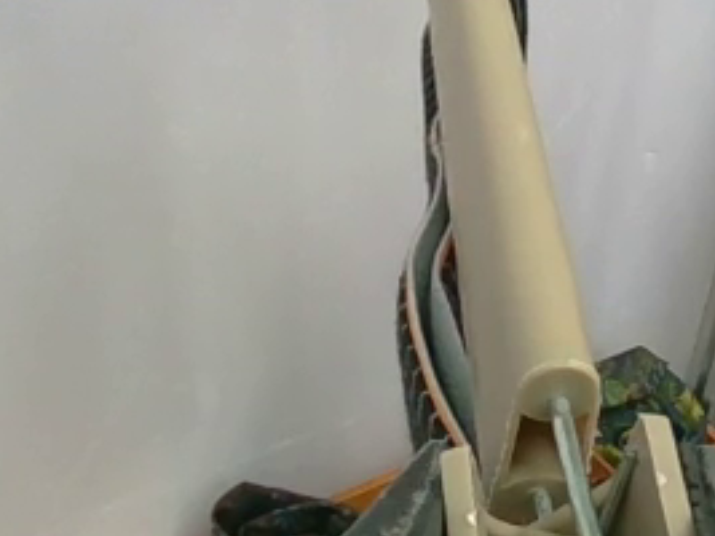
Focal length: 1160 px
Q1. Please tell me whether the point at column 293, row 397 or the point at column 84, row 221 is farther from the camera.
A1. point at column 293, row 397

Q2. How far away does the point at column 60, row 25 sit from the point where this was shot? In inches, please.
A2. 19.1

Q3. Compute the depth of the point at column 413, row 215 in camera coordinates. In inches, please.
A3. 25.0

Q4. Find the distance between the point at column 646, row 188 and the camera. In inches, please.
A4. 29.1

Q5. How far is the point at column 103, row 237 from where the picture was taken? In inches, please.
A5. 21.3

